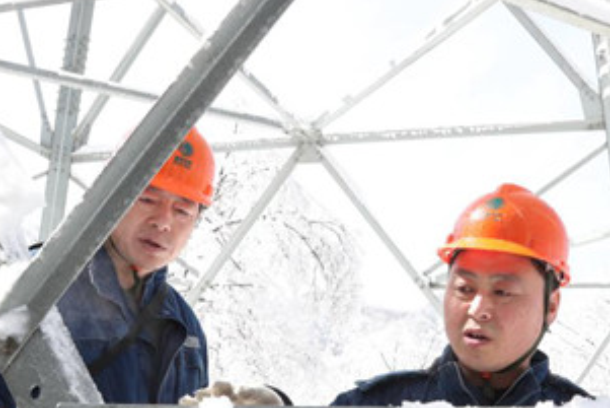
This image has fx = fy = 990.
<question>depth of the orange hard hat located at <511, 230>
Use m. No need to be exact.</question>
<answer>1.97 m.</answer>
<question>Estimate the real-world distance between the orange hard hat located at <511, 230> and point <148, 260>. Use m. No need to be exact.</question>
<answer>0.80 m.</answer>
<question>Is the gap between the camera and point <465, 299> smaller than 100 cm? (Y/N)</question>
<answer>N.</answer>
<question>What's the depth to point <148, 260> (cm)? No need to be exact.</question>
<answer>219 cm.</answer>
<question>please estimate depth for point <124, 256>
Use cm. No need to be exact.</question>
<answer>217 cm.</answer>
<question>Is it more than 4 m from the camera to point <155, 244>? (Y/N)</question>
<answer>N.</answer>
